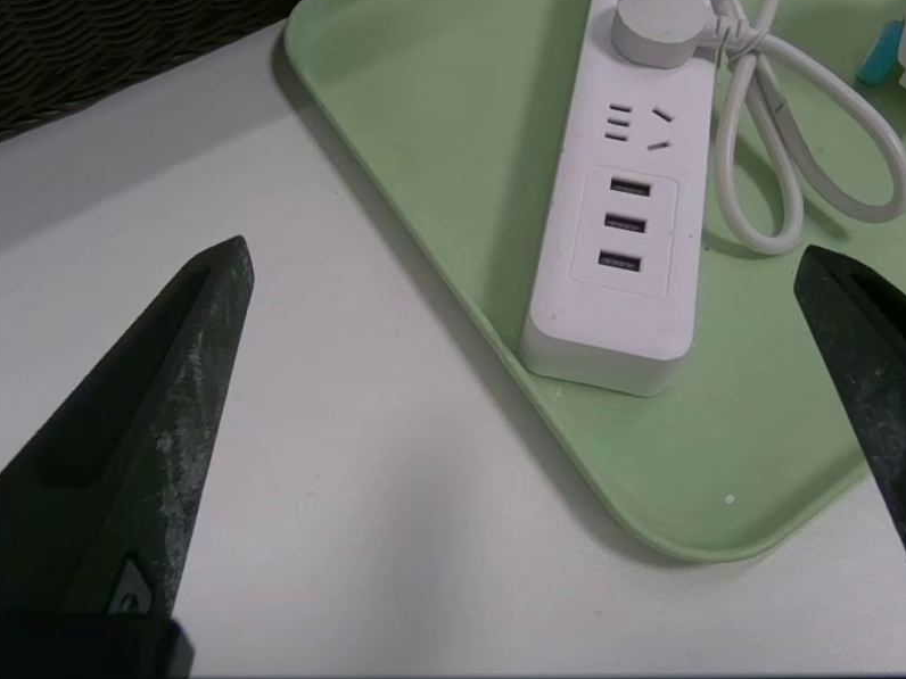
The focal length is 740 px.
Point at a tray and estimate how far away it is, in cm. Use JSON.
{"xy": [433, 42], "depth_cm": 30.4}
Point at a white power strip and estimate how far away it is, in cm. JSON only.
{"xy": [615, 296], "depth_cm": 21.4}
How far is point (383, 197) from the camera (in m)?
0.273
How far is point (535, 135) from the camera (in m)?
0.281
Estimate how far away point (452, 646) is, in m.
0.202
